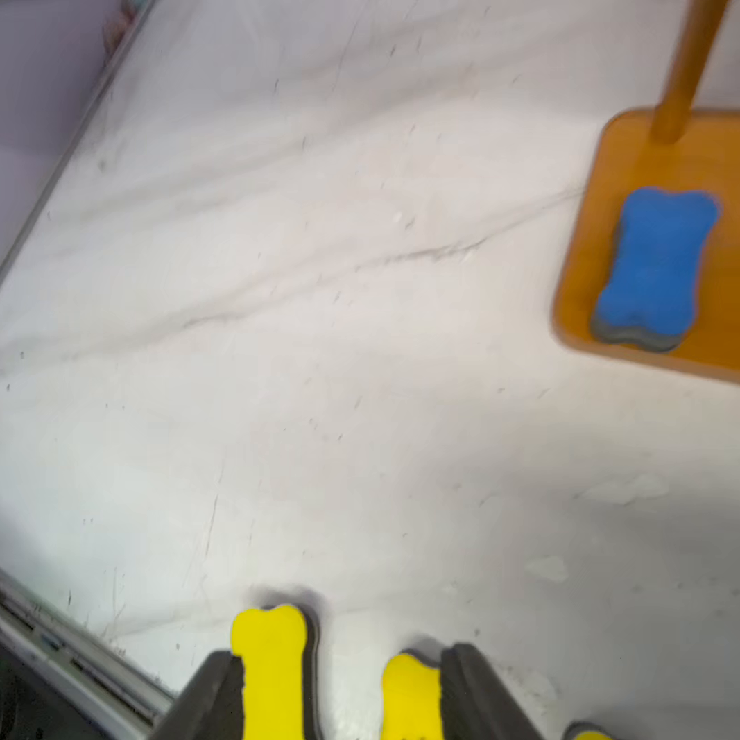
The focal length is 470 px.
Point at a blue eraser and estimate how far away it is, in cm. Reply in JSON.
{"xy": [645, 313], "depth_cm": 20.2}
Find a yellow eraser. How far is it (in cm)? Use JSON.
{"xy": [270, 634], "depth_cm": 22.4}
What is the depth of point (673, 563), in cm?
19.7
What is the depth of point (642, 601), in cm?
19.6
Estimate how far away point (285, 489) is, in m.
0.267
